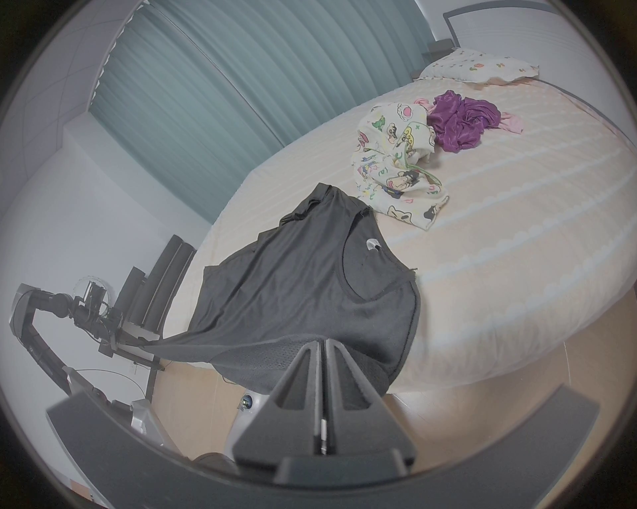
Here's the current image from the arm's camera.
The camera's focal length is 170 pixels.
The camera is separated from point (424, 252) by 8.3 inches.
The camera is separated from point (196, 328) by 14.9 inches.
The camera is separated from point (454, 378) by 5.3 inches.
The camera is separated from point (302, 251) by 13.3 inches.
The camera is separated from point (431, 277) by 7.4 inches.
